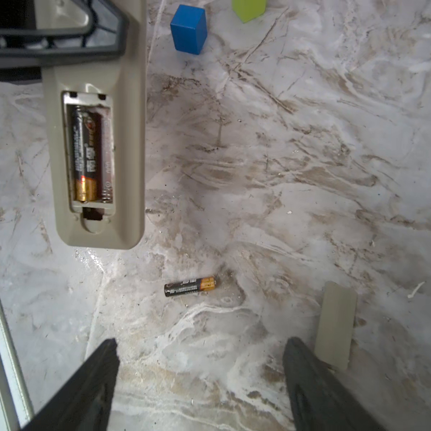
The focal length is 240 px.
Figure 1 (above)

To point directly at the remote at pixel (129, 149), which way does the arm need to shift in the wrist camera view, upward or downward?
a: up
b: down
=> a
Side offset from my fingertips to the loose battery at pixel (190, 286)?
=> left: 0.007 meters
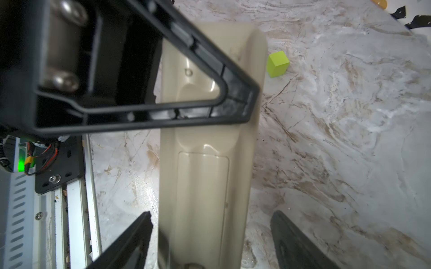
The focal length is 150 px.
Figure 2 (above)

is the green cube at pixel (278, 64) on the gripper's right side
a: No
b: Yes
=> b
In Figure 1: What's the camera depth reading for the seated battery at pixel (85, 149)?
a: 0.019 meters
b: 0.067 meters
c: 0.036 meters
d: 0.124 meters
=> d
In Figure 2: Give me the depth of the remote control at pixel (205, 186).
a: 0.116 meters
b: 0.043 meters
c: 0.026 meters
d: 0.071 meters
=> d
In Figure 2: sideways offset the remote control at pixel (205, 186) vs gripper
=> left: 0.002 meters
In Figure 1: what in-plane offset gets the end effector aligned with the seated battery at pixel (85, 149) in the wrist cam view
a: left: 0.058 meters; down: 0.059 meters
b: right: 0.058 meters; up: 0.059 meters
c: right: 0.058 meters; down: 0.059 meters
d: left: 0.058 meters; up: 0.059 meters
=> d
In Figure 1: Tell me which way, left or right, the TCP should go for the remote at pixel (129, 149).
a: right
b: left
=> b
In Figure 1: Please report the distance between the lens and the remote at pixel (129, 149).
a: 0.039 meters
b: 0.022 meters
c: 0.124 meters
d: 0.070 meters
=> c
